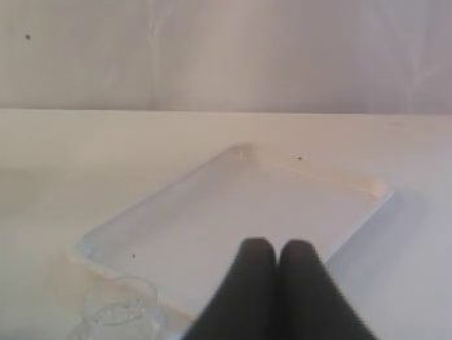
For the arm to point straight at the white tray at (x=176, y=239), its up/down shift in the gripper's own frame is 184 mm down.
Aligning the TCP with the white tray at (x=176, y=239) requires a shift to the left.
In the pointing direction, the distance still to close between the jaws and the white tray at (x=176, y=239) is 348 mm.
